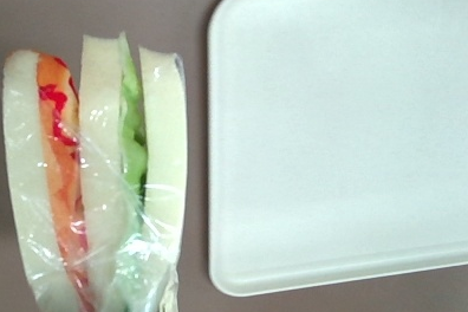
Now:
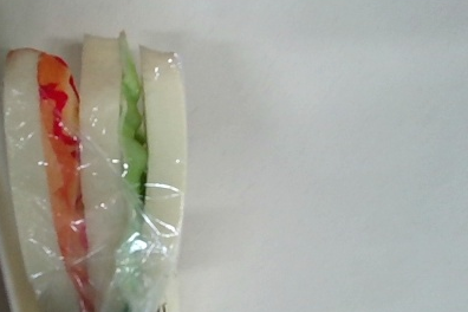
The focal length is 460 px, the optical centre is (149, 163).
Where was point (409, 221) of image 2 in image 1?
[417, 148]
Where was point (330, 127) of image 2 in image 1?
[376, 94]
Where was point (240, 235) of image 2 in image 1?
[326, 154]
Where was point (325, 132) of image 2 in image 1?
[374, 97]
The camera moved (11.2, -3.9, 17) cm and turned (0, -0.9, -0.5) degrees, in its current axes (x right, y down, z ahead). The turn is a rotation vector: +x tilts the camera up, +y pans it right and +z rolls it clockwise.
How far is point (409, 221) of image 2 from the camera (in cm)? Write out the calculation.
Same point in image 1: (417, 148)
Lens distortion: small
With the camera's turn undone = (417, 148) rotated by (0, 0.9, 0.5) degrees = (427, 150)
Parallax in y = 150 - 221 = -71 px
Pixels from centre = 150 - 163 = -13 px
Depth = (focal length · move down - pixels from centre · move ahead) / parallax = (460 · (-3.9) - (-13) · 17) / (-71) = (-1794 - (-221)) / (-71) = -1573 / (-71) = 22.2 cm
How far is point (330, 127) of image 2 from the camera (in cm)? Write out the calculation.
Same point in image 1: (376, 94)
Lens distortion: small
With the camera's turn undone = (376, 94) rotated by (0, 0.9, 0.5) degrees = (386, 95)
Parallax in x = 386 - 330 = 56 px
Pixels from centre = 386 - 149 = 237 px
Depth = (focal length · move right - pixels from centre · move ahead) / parallax = (460 · 11.2 - 237 · 17) / 56 = (5152 - 4029) / 56 = 1123 / 56 = 20.1 cm
